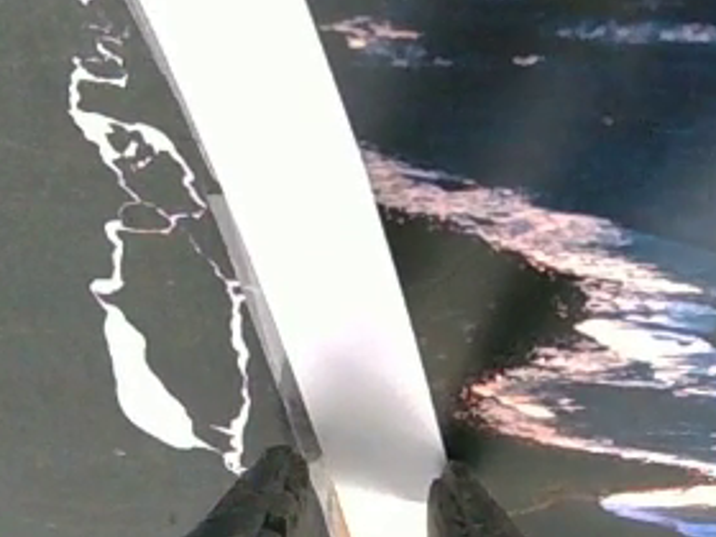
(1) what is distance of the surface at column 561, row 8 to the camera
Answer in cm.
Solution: Depth: 10.5 cm.
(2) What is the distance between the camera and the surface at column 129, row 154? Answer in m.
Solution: Looks like 0.122 m.
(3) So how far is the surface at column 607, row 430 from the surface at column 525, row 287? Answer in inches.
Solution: About 1.0 in apart.
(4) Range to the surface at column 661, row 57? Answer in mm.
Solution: The depth is 107 mm.
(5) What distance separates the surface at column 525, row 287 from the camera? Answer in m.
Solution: Close to 0.128 m.
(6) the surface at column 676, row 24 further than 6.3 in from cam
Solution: no
